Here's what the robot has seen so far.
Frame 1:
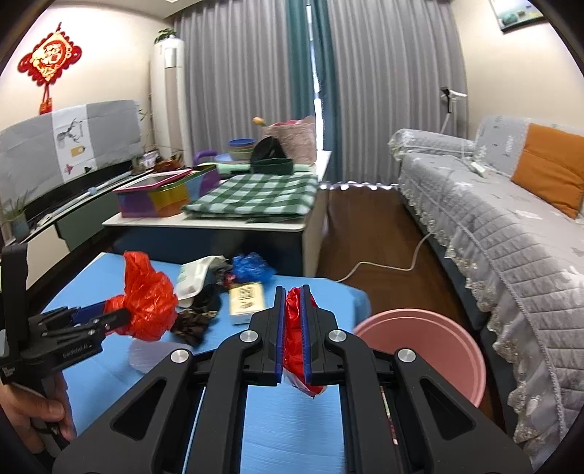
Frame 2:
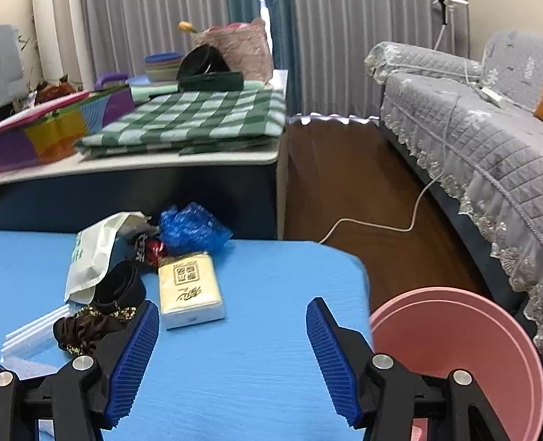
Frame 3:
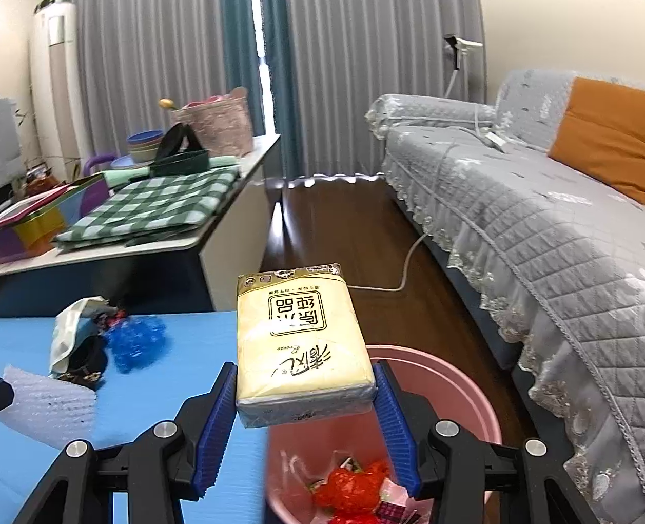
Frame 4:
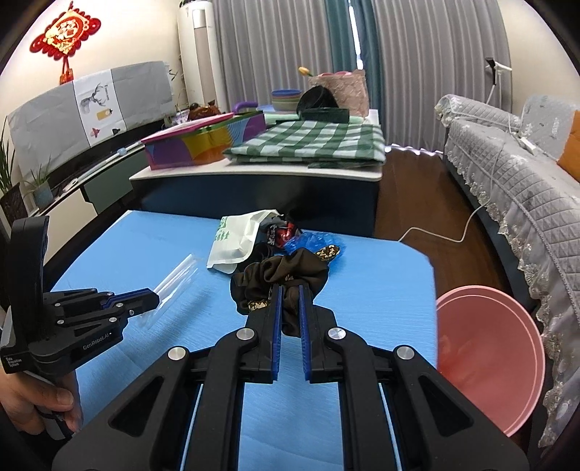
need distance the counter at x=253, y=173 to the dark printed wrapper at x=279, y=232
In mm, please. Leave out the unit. 100
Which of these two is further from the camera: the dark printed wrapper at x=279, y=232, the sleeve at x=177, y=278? dark printed wrapper
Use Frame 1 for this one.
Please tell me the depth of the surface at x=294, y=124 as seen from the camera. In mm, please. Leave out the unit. 812
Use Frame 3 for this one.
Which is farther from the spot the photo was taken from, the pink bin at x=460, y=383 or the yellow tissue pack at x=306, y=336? pink bin
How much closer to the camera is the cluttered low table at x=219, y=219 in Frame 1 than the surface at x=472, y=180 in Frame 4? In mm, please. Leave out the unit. 378
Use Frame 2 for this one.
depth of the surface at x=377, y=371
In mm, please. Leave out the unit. 69
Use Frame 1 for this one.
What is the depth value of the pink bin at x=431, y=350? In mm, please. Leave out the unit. 337
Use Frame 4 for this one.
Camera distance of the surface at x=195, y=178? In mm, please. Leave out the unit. 379
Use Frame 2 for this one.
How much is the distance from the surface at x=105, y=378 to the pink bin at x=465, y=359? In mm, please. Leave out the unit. 425
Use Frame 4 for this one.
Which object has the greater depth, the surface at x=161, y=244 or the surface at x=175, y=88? surface at x=175, y=88
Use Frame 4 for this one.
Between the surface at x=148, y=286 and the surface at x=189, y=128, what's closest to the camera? surface at x=148, y=286
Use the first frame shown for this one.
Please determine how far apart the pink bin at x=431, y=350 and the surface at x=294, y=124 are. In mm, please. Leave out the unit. 867
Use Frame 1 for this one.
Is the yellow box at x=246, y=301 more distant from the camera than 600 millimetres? no
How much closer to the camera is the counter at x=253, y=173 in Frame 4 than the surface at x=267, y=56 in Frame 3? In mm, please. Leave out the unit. 1426
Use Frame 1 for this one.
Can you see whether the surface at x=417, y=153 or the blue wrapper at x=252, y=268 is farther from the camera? surface at x=417, y=153
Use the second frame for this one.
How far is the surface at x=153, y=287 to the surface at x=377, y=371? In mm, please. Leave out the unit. 254
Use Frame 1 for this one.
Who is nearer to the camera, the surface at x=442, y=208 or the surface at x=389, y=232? surface at x=442, y=208
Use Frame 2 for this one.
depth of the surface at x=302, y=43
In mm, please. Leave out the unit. 1746
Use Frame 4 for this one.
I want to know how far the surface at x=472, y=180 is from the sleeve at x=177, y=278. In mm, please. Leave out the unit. 1220
